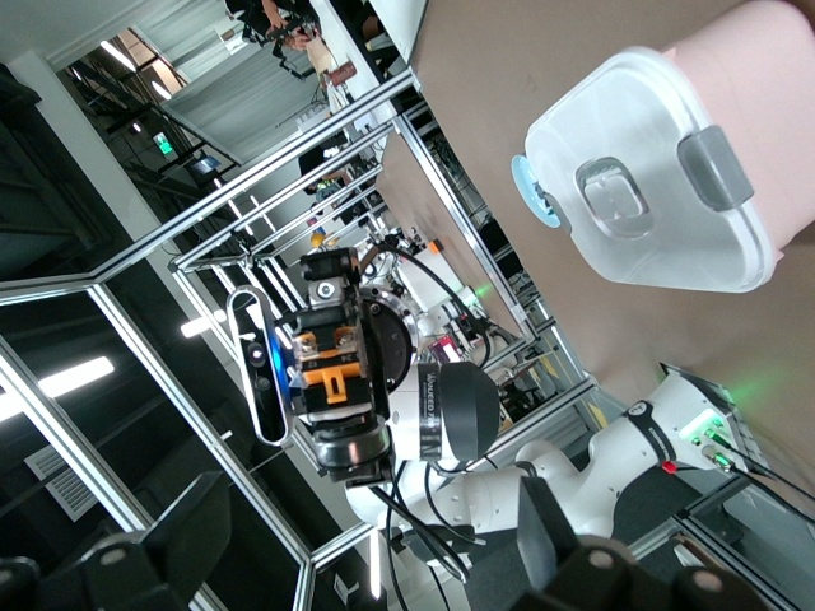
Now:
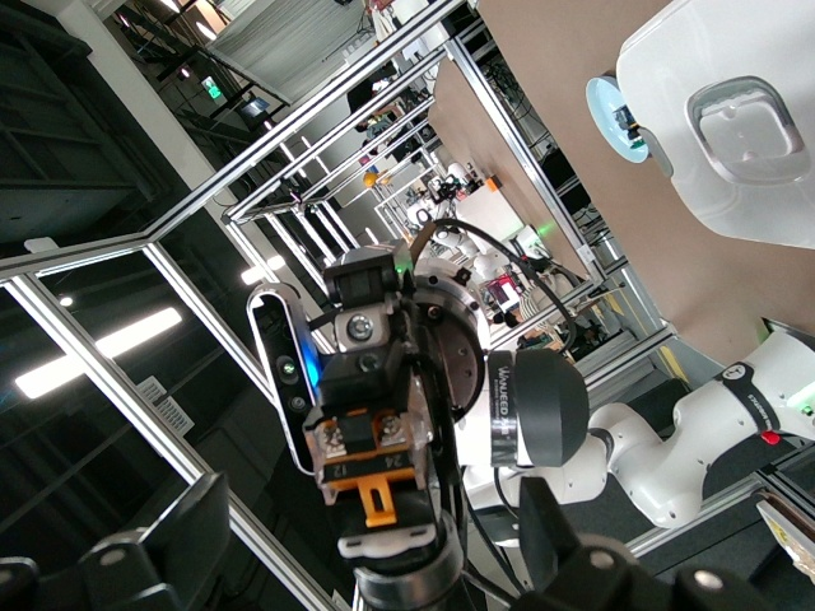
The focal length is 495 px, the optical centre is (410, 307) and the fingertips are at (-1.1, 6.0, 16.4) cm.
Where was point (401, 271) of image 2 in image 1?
[353, 262]
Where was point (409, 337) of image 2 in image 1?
[357, 304]
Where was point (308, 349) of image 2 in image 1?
[274, 341]
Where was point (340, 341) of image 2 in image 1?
[312, 298]
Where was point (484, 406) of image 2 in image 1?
[414, 404]
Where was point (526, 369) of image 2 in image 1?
[449, 375]
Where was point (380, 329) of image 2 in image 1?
[338, 291]
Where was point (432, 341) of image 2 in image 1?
[373, 322]
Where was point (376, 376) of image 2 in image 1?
[337, 309]
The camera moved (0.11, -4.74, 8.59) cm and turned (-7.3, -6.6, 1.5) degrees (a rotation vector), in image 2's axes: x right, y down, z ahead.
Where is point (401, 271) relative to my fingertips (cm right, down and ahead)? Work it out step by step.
Match in image 1: (353, 262)
Lens distortion: small
With the camera's turn undone = (353, 262) rotated by (7.3, 6.6, -1.5) degrees = (408, 199)
Parallax in y = 199 − 271 = -72 px
Pixels from centre = 199 − 307 = -108 px
Depth = (focal length × move down − pixels from centre × move ahead) ÷ parallax = (495 × (-4.74) − (-108) × 8.59) ÷ (-72) = (-2346.3 − (-927.72)) ÷ (-72) = -1418.58 ÷ (-72) = 19.7 cm
Right of the camera = (x − centre x) × depth ÷ focal length = (401 − 410) × 19.7 ÷ 495 = -0.4 cm
Down from the camera = (y − centre y) × depth ÷ focal length = (271 − 307) × 19.7 ÷ 495 = -1.4 cm
Offset = (right, down, depth) − fingertips = (-0.4, -1.4, 19.7) − (-1.1, 6.0, 16.4) = (0.7, -7.4, 3.3) cm
Would closing now pinch that exact spot? no
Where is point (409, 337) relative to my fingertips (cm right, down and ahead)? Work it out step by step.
Match in image 1: (357, 304)
Lens distortion: small
With the camera's turn undone = (357, 304) rotated by (7.3, 6.6, -1.5) degrees = (413, 241)
Parallax in y = 241 − 337 = -96 px
Pixels from centre = 241 − 307 = -66 px
Depth = (focal length × move down − pixels from centre × move ahead) ÷ parallax = (495 × (-4.74) − (-66) × 8.59) ÷ (-96) = (-2346.3 − (-566.94)) ÷ (-96) = -1779.36 ÷ (-96) = 18.5 cm
Right of the camera = (x − centre x) × depth ÷ focal length = (409 − 410) × 18.5 ÷ 495 = 0.0 cm
Down from the camera = (y − centre y) × depth ÷ focal length = (337 − 307) × 18.5 ÷ 495 = 1.1 cm
Offset = (right, down, depth) − fingertips = (0.0, 1.1, 18.5) − (-1.1, 6.0, 16.4) = (1.1, -4.9, 2.1) cm
Would closing now pinch that exact spot? no
